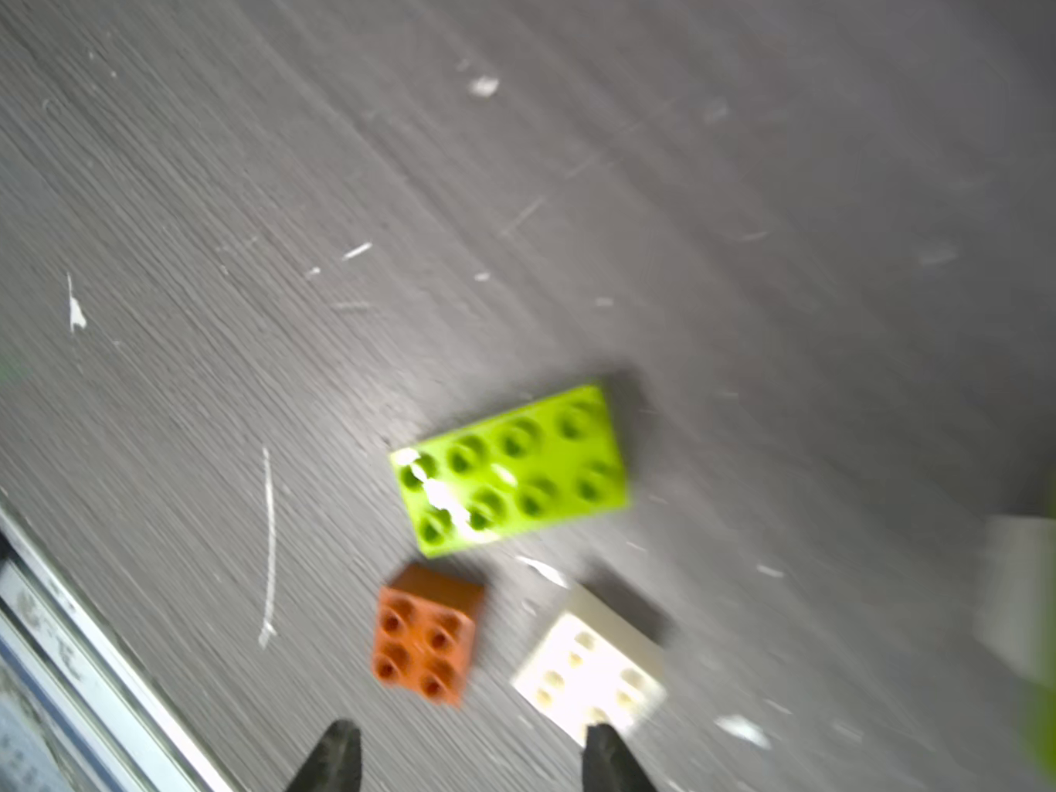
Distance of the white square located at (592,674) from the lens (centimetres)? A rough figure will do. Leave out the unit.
15
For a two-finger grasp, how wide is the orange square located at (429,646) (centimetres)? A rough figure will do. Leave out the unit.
3
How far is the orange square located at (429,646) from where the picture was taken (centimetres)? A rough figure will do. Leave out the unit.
16
